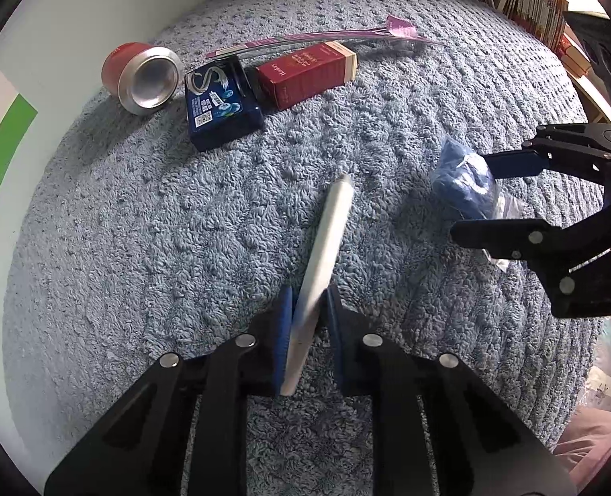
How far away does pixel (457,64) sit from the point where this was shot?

~16.3 cm.

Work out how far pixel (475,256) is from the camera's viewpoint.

~12.5 cm.

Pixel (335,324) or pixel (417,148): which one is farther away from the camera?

Pixel (417,148).

